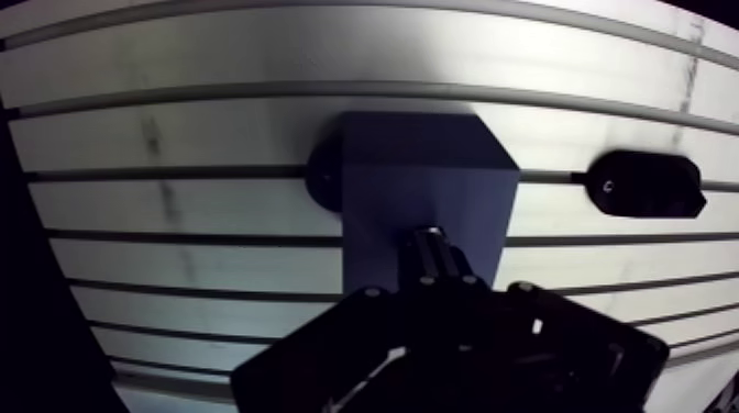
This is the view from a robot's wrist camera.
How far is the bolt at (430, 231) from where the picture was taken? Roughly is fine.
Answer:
approx. 0.18 metres
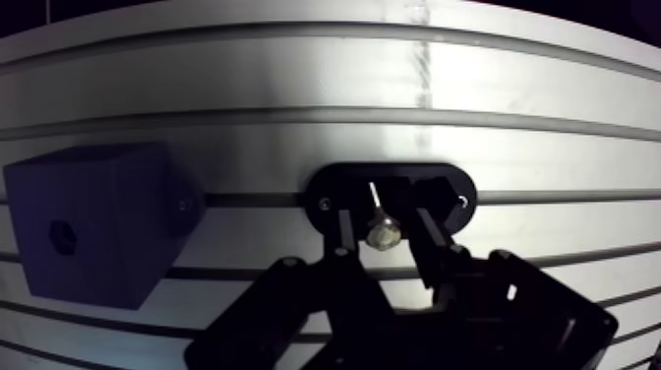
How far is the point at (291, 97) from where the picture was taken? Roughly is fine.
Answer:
approx. 0.21 metres
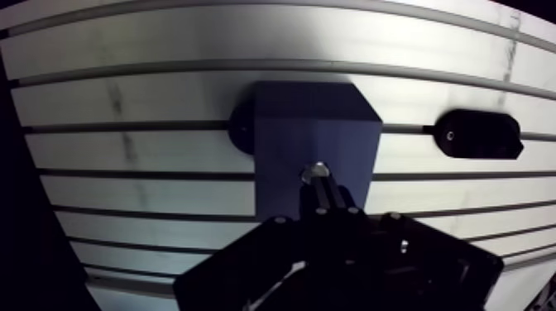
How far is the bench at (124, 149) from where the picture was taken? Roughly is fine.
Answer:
approx. 0.26 metres
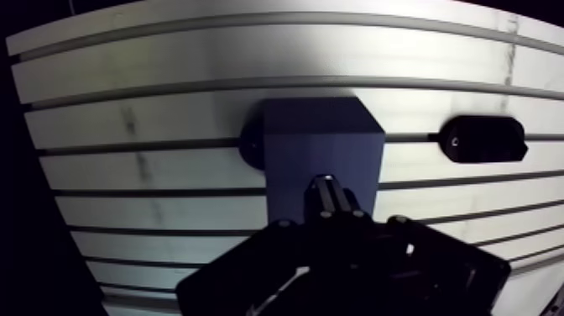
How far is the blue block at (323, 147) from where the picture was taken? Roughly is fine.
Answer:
approx. 0.19 metres
